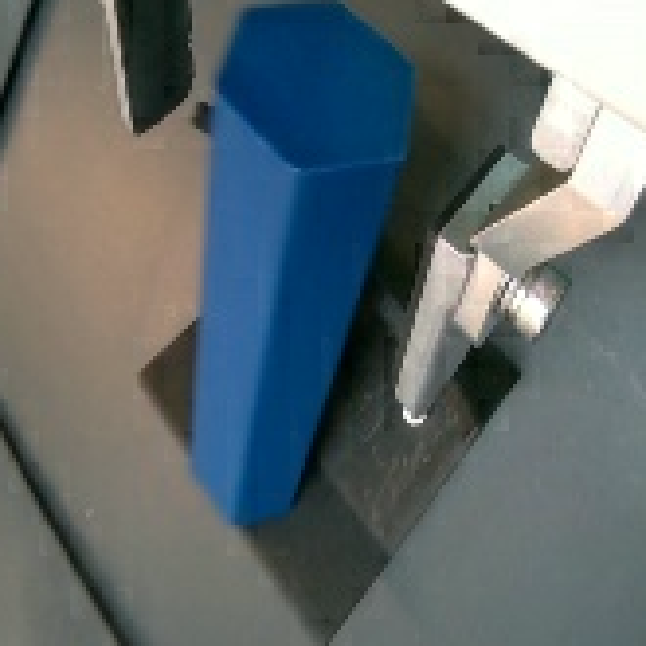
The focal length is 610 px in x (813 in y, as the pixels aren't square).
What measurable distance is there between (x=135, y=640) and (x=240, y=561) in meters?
0.087

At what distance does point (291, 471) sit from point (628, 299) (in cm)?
12.7

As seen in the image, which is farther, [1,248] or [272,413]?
[1,248]

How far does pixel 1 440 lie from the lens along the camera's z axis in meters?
0.361

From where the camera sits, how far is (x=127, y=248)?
1.040 feet

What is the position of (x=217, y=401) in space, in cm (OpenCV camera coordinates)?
(-3.6, 2.0, 20.6)

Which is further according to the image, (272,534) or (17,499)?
(17,499)

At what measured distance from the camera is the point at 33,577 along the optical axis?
0.333 m

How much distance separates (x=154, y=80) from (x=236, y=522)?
0.467 ft

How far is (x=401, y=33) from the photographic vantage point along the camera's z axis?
250 mm

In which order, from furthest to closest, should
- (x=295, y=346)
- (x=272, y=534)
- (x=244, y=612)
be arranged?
(x=244, y=612)
(x=272, y=534)
(x=295, y=346)

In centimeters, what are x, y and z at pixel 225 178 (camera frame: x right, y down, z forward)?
(-2.4, -2.7, 14.8)

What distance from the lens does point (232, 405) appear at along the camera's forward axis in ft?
0.648

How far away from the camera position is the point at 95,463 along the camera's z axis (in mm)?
338

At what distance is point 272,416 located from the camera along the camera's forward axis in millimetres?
198

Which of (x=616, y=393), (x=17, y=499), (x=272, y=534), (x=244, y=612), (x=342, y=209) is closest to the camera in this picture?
(x=342, y=209)

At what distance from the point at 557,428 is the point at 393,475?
0.063 m

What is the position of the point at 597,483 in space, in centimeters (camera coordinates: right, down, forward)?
(9.8, 4.4, 23.2)

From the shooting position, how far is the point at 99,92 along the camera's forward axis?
0.318 meters

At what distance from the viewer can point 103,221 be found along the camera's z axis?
32.2 centimetres

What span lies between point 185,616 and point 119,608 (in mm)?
49

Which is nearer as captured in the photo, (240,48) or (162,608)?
(240,48)

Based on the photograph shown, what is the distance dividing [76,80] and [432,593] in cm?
26.7
